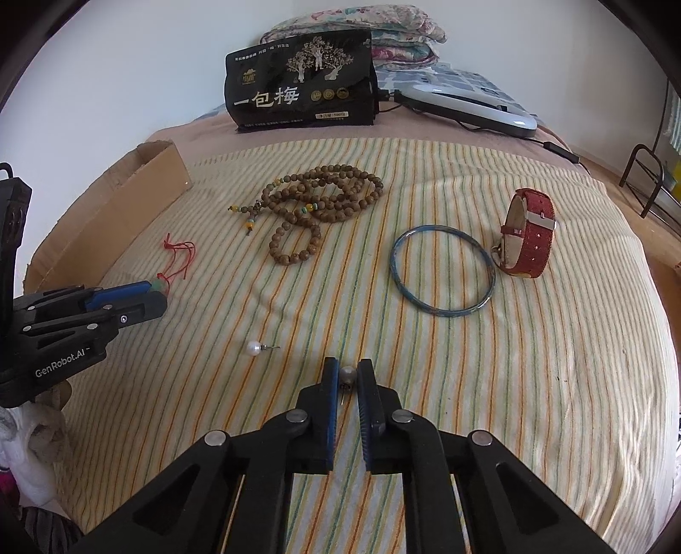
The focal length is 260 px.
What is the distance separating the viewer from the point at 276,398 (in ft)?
0.399

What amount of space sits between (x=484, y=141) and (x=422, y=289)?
10.84 inches

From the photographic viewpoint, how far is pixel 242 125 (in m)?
0.345

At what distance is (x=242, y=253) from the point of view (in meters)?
0.180

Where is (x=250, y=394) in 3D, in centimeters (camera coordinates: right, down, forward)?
(-4.8, 5.1, 12.3)

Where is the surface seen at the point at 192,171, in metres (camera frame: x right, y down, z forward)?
(-0.205, -0.169, 0.284)

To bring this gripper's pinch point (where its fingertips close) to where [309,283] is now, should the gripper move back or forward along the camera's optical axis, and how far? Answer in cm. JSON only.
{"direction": "forward", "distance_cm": 2.9}

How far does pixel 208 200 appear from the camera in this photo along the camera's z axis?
23.1cm

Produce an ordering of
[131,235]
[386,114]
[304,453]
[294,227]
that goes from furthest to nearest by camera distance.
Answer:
[386,114] > [131,235] > [294,227] > [304,453]

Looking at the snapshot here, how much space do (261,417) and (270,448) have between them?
0.065 m

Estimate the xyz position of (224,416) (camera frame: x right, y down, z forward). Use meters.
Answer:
(-0.062, 0.064, 0.117)

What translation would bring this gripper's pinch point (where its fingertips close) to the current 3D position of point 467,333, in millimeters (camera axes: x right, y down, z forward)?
(66, -16, 1)

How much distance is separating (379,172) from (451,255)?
11.1cm

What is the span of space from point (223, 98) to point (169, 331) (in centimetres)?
98.7

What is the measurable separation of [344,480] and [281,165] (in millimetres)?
274

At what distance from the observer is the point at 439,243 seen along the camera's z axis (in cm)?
16.5

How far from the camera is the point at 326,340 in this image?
137mm

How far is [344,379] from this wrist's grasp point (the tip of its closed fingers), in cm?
0.8

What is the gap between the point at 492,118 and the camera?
0.850ft

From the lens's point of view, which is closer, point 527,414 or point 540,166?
point 527,414

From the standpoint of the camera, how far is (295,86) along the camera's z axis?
283mm

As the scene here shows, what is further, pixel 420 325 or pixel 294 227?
pixel 294 227

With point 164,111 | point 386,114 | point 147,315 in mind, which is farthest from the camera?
point 164,111

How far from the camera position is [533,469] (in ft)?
0.271

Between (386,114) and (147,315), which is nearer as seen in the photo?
(147,315)

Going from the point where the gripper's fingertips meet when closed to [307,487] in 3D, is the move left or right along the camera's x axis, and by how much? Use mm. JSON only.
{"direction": "left", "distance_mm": 18}
